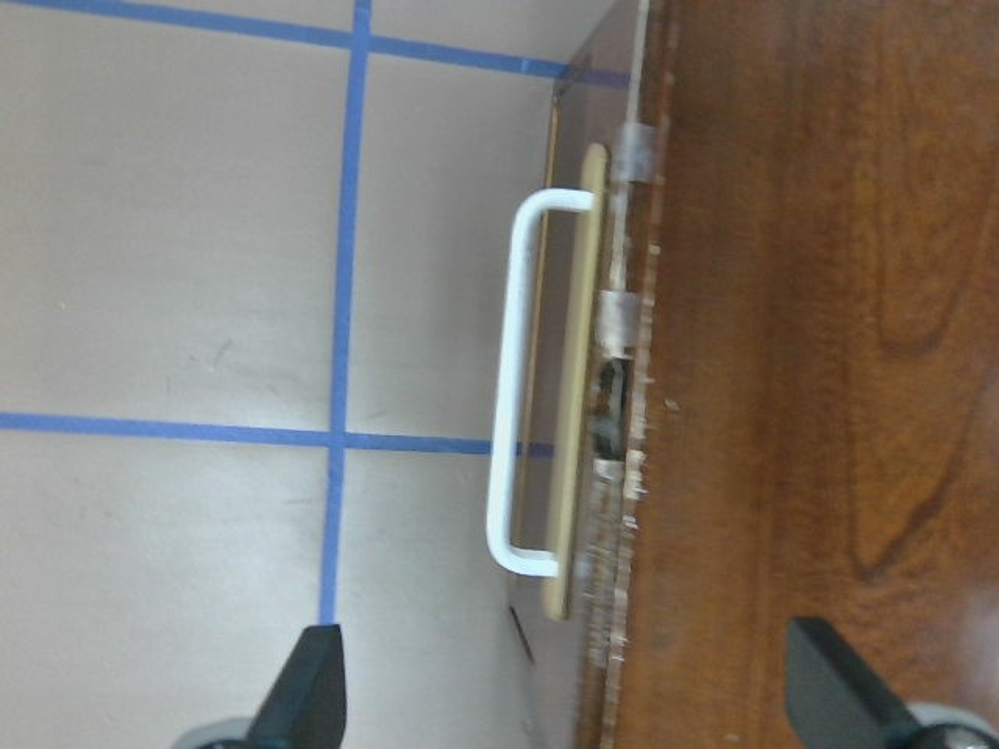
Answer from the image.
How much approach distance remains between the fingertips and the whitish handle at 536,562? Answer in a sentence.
The remaining forward travel before the fingers are even with the whitish handle at 536,562 is 14.9 cm.

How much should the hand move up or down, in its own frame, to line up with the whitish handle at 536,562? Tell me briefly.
Move the gripper 4.0 cm down.

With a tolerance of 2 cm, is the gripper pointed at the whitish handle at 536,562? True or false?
False

